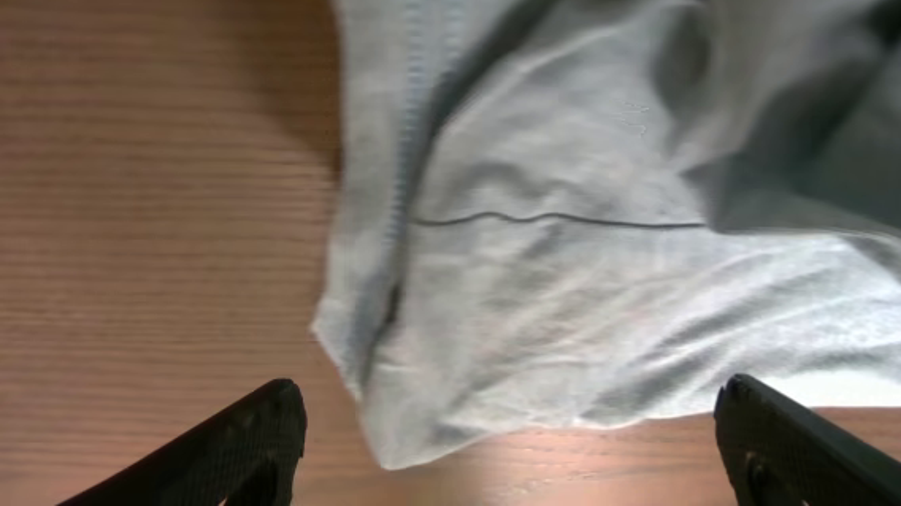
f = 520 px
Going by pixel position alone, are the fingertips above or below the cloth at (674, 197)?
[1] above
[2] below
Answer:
2
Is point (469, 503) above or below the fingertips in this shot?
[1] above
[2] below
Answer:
2
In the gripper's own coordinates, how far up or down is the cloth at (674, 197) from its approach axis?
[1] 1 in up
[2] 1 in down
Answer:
1
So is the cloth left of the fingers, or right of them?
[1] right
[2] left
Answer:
1
